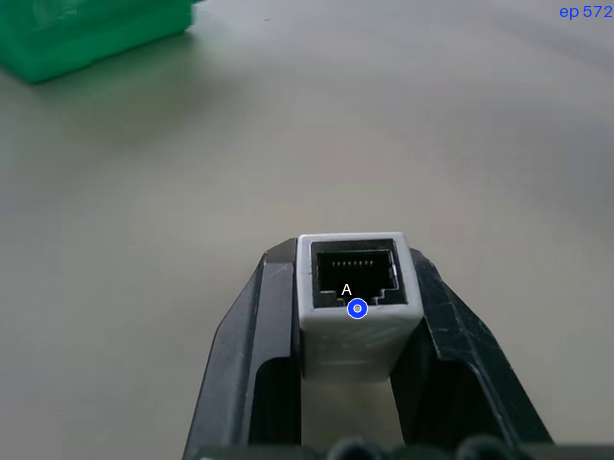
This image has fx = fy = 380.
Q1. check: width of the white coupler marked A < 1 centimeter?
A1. No.

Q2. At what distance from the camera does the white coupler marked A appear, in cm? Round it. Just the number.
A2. 7

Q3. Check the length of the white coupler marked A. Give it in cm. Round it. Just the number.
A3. 3

